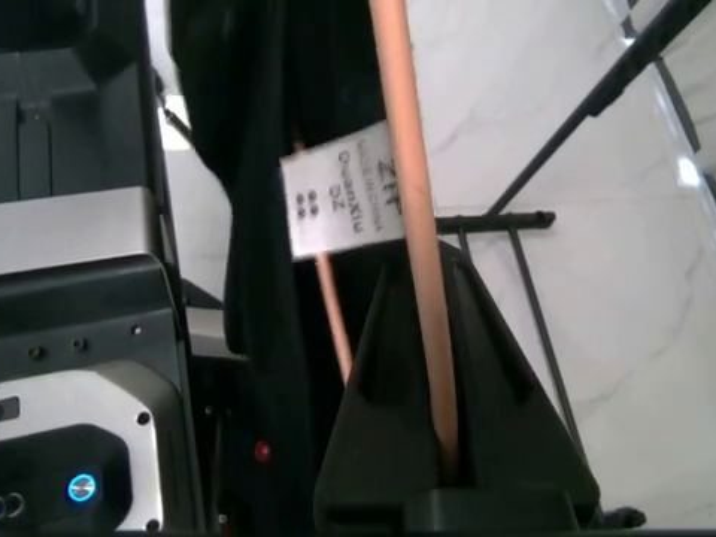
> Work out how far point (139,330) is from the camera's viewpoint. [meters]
Point (139,330) sits about 0.323 m away.
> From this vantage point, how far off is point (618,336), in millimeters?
1168 mm from the camera.
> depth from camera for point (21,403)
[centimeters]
I'd estimate 29.0 cm.
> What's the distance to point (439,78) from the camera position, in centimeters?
Close to 133.3 cm.
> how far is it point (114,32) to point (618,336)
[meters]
My estimate is 1.208 m.
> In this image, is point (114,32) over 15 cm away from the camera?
Yes
